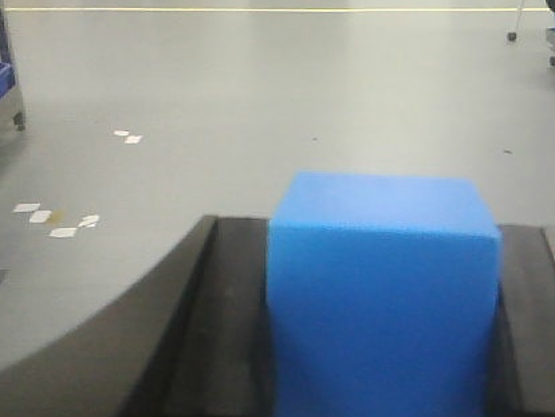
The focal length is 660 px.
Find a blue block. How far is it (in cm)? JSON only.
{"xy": [385, 262], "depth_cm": 9.4}
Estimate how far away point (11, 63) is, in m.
2.54
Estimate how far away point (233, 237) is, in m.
0.10
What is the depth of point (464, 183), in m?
0.11
